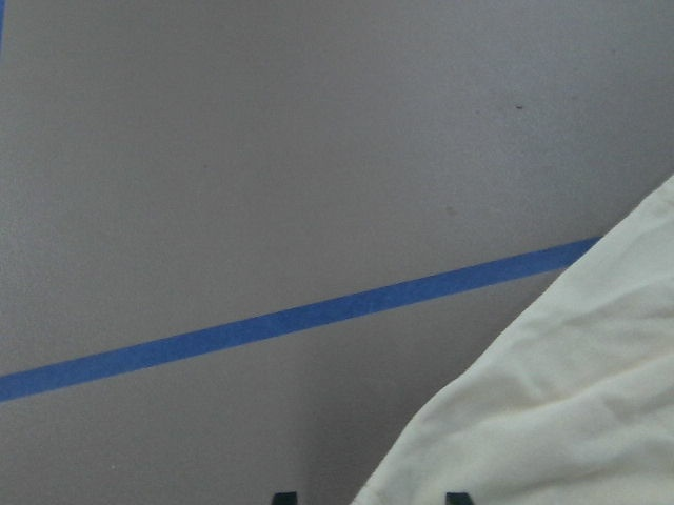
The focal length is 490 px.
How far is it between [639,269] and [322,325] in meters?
0.132

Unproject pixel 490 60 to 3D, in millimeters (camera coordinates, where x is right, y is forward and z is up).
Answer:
(80, 257, 103)

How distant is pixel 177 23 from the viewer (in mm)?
272

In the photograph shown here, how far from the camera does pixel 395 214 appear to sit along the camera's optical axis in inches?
8.55

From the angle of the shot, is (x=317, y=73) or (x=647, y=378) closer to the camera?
(x=647, y=378)

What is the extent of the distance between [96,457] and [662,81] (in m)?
0.310

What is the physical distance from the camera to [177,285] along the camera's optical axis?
20.3 centimetres

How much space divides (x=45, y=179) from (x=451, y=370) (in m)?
0.200

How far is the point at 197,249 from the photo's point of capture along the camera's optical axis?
21.0 cm

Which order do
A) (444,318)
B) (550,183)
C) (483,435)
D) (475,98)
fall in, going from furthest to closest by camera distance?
(475,98), (550,183), (444,318), (483,435)

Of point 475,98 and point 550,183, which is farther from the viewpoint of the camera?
point 475,98

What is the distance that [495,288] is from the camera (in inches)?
7.93

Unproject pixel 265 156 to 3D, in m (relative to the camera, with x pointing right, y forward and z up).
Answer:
(-0.034, 0.232, 0.047)

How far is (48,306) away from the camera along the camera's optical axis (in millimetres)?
199

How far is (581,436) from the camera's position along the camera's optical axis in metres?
0.173

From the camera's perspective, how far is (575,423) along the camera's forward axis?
0.175 m

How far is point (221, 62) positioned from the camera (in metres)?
0.258

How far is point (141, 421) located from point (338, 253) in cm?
10.0

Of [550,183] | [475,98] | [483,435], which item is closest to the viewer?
[483,435]

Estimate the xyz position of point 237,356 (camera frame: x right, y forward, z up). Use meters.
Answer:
(-0.039, 0.190, -0.039)

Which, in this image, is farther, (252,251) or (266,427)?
(252,251)

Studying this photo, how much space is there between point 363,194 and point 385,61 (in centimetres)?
8.4

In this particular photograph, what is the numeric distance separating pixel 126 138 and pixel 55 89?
5.4 centimetres
